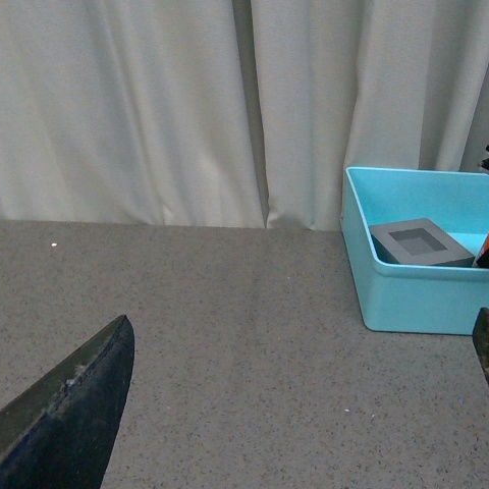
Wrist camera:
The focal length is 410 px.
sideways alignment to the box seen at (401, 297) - Right: 0.138 m.
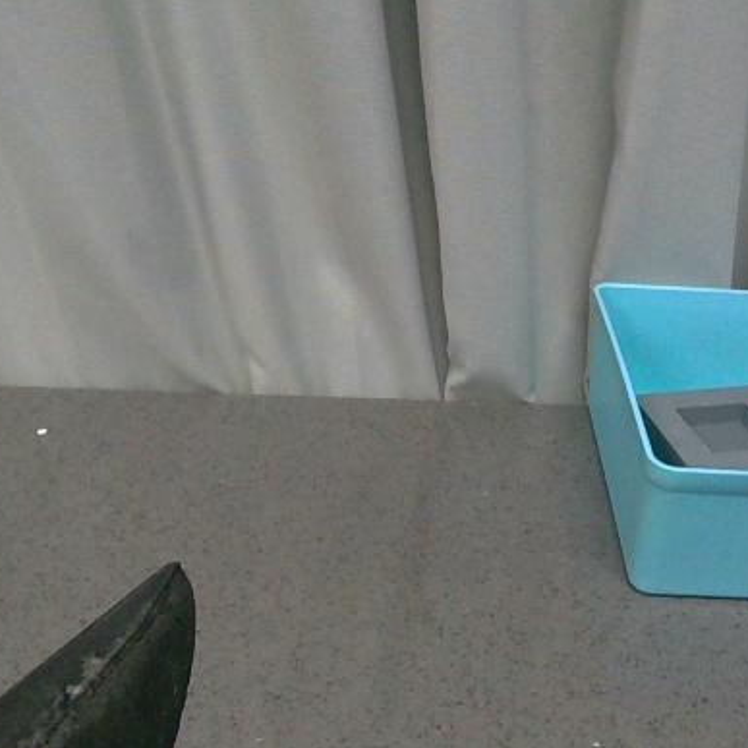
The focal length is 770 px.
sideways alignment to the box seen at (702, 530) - Right: 0.138 m.
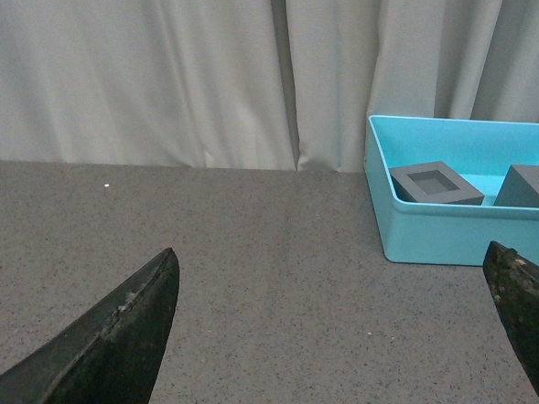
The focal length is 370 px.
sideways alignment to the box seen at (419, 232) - Right: 0.138 m.
